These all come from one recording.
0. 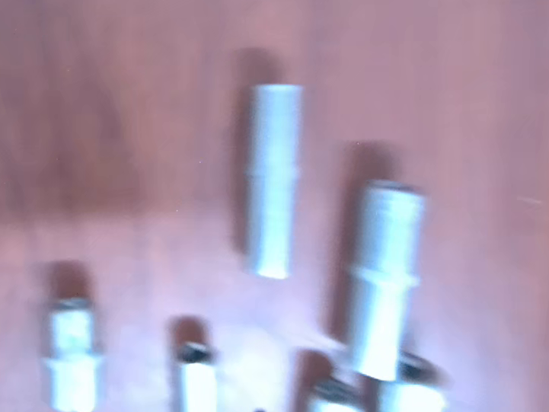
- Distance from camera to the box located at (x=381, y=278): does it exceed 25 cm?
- no
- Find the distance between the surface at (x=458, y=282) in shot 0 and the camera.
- approx. 17.0 cm
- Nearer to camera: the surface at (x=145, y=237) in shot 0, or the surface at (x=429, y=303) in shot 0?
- the surface at (x=145, y=237) in shot 0
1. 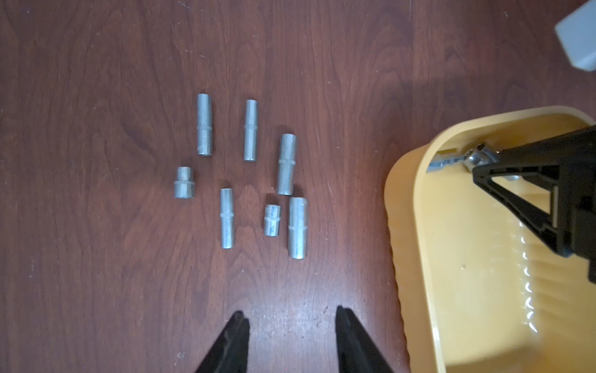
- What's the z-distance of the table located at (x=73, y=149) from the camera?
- approx. 18.7 cm
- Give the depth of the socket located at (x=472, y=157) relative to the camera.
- approx. 21.4 cm
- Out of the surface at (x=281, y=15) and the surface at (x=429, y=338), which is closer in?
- the surface at (x=429, y=338)
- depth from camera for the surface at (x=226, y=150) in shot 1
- approx. 20.3 cm
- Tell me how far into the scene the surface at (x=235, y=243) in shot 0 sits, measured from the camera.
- approx. 14.5 cm
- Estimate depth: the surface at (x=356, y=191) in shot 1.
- approx. 22.1 cm
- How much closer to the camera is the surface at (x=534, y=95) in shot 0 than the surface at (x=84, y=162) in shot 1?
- 2.7 cm
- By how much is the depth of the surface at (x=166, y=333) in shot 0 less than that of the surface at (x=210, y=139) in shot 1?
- 4.7 cm
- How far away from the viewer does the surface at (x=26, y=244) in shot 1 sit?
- approx. 18.4 cm
